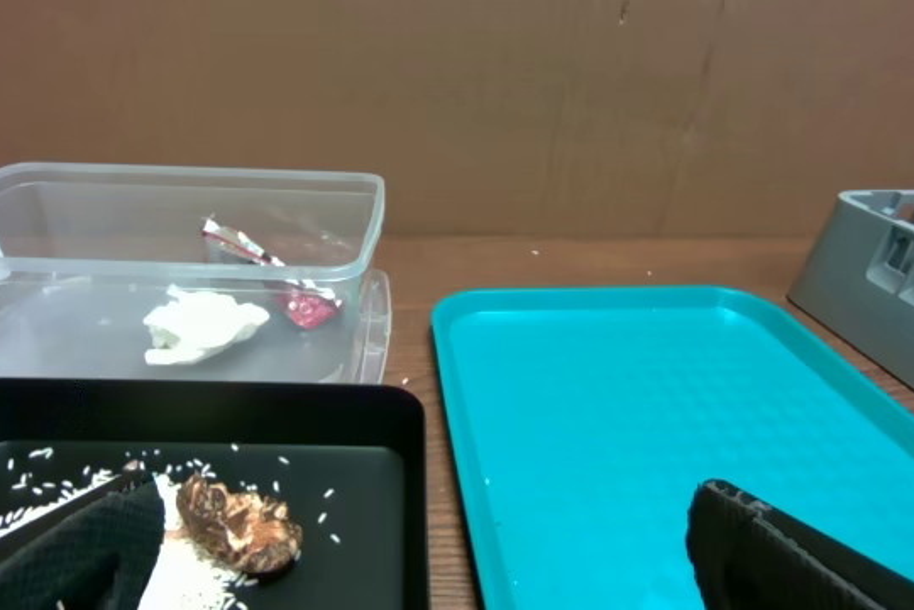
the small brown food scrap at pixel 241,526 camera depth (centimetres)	25.0
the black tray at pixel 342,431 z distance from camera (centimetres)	32.5
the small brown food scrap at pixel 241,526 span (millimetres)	59
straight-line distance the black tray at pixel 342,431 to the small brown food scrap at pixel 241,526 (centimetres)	8.7
